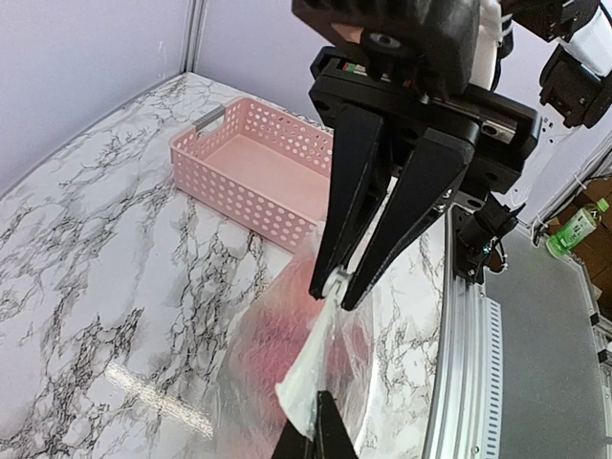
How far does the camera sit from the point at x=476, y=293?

52.1 centimetres

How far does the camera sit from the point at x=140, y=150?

49.2 centimetres

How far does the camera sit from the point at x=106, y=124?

50.8 centimetres

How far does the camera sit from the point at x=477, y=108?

10.7 centimetres

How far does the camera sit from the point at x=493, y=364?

43.6 centimetres

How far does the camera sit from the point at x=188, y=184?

44.7 centimetres

